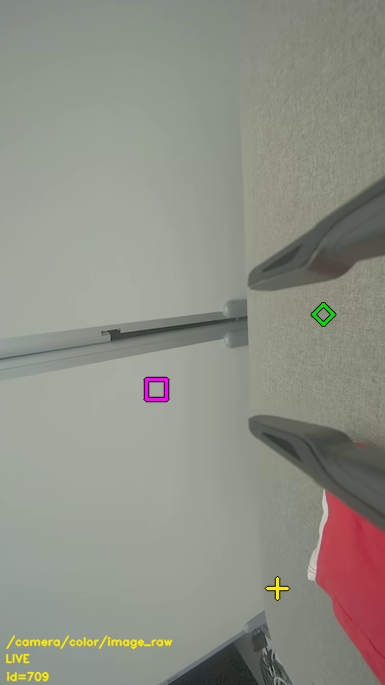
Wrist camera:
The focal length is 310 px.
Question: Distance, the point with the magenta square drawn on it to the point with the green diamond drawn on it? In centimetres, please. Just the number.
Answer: 48.6

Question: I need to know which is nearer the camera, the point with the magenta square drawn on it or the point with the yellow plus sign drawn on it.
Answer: point with the yellow plus sign drawn on it

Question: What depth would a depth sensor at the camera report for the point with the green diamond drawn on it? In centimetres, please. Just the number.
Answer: 25.9

